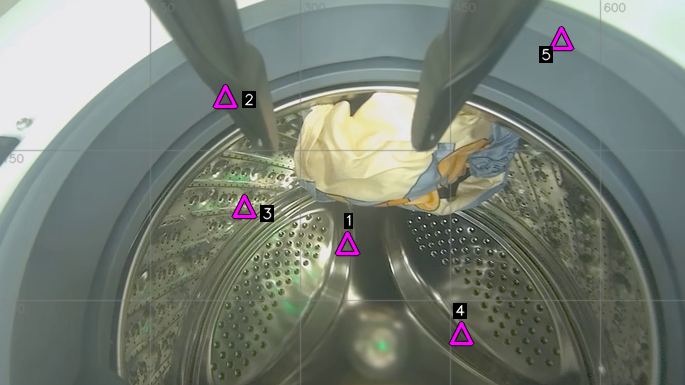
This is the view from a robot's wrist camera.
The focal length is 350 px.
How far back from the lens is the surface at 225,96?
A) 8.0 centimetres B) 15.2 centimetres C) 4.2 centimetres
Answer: A) 8.0 centimetres
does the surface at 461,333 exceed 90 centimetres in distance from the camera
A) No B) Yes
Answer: A) No
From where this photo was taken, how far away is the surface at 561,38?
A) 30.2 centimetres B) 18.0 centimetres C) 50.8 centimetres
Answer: B) 18.0 centimetres
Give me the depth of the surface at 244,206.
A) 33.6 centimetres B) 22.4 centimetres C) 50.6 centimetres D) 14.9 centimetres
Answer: C) 50.6 centimetres
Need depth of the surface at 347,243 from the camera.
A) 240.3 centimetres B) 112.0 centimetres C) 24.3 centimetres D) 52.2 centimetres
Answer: D) 52.2 centimetres
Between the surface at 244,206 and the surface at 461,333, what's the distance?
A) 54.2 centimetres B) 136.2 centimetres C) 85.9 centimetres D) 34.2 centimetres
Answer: D) 34.2 centimetres
